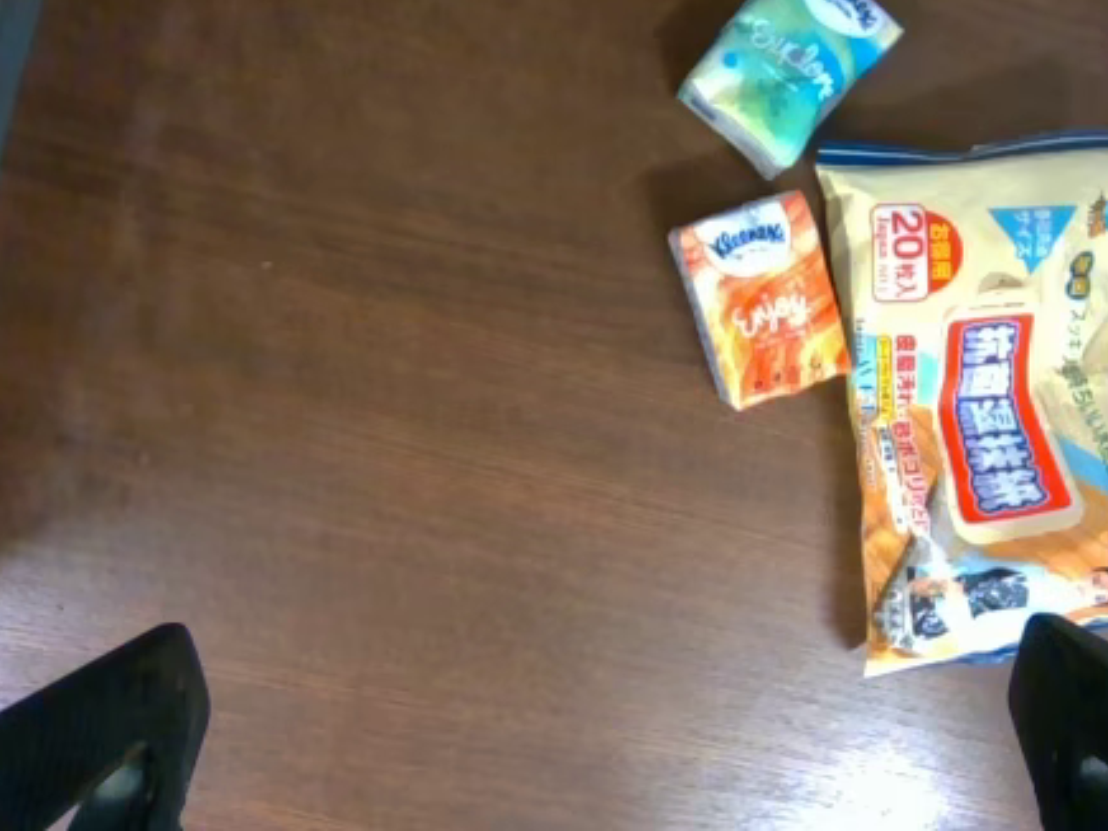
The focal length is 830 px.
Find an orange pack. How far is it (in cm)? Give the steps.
Pixel: (750, 260)
Edge pixels: (734, 208), (793, 392)
Size in pixels = √((793 - 734)² + (392 - 208)²) = 193 px
True size ≈ 7.5 cm
Distance = focal length · true size / size in pixels = 830 · 7.5 / 193 = 32.3 cm
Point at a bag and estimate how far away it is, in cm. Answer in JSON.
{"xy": [987, 237], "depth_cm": 31.9}
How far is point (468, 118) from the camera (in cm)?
32.7
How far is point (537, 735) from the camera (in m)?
0.350
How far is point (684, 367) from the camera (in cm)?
34.5
